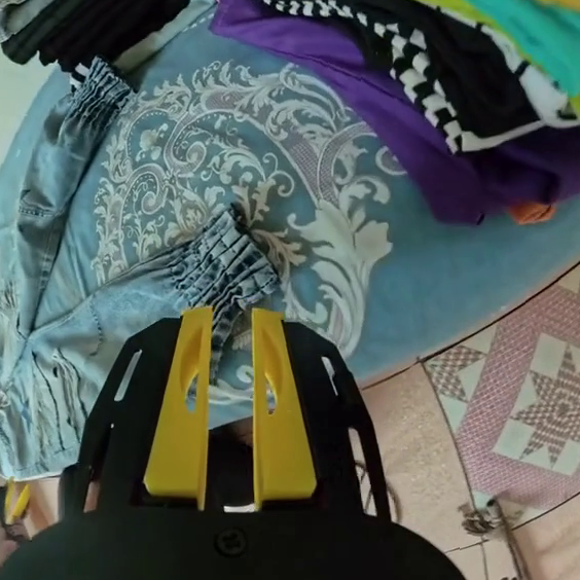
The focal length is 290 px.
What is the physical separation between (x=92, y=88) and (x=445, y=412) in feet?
3.520

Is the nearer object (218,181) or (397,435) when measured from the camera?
(218,181)

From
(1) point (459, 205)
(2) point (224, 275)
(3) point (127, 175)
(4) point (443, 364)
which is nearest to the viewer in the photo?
(1) point (459, 205)

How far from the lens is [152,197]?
1.109 ft

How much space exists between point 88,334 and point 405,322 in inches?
16.49

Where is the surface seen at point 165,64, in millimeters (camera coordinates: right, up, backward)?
(-175, 364, -353)

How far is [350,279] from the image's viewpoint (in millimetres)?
243

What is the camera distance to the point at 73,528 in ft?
0.107

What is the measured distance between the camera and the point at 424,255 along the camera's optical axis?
0.224 meters

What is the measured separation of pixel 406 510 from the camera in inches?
28.93

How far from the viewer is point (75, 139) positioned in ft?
1.131

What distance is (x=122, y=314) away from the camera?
12.74 inches

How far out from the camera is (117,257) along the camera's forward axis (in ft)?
1.174

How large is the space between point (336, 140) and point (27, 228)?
20.84 inches

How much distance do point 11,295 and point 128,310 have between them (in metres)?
0.590

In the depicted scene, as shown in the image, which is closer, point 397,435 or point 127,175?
point 127,175

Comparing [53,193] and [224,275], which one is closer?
[224,275]

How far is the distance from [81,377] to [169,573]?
0.461 m

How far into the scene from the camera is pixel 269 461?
0.062 meters

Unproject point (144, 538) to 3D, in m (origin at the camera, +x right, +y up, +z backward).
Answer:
(-0.025, -0.045, -0.036)

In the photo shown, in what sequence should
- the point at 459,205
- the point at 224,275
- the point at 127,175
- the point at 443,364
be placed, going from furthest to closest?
the point at 443,364, the point at 127,175, the point at 224,275, the point at 459,205

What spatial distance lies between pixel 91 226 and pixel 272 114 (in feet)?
1.095

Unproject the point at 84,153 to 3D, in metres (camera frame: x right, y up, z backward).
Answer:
(-0.327, 0.239, -0.374)
